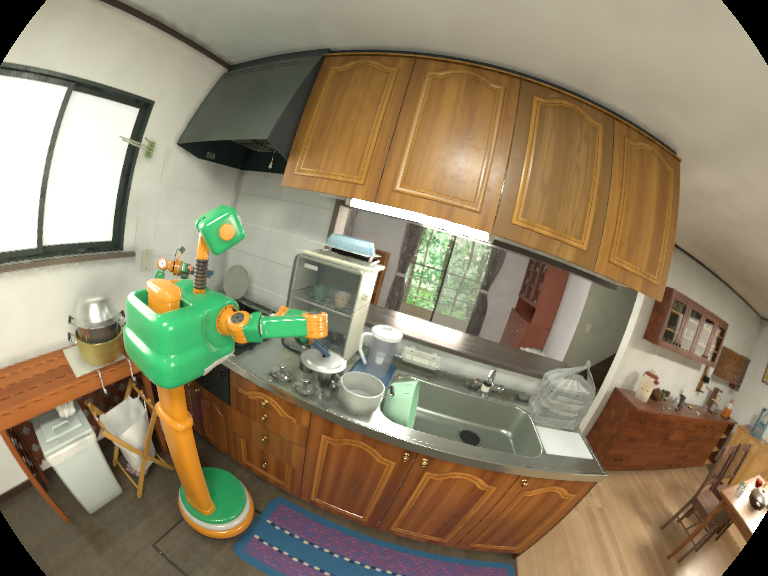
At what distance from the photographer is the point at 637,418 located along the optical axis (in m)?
1.443

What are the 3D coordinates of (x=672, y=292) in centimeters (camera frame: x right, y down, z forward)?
(266.0, 4.1, 142.7)

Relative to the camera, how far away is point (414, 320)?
5.661ft

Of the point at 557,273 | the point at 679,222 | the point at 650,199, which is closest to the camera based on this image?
the point at 650,199

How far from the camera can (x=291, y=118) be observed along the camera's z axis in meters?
0.950

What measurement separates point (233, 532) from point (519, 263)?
5349mm

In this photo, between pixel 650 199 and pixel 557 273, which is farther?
pixel 557 273

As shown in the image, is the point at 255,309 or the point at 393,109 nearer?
the point at 393,109

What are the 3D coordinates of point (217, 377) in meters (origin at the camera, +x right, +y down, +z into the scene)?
(-0.817, 0.439, 1.087)

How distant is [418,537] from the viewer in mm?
970

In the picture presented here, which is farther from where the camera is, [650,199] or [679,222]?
[679,222]

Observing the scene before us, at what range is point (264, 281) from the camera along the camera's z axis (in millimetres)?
1670

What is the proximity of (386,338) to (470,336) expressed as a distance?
750 millimetres

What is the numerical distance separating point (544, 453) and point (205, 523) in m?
1.575

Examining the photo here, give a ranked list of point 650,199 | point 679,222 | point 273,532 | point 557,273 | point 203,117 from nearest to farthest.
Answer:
1. point 650,199
2. point 273,532
3. point 203,117
4. point 679,222
5. point 557,273

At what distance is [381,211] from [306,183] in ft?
1.122

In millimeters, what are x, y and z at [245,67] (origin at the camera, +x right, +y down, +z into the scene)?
(-797, -1269, 1020)

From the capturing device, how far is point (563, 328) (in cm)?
315.0

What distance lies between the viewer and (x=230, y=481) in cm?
96.0

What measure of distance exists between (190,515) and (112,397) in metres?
0.831

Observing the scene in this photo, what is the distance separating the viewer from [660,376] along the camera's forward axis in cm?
170.0

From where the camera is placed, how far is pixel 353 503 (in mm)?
1016

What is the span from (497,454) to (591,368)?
3094 millimetres
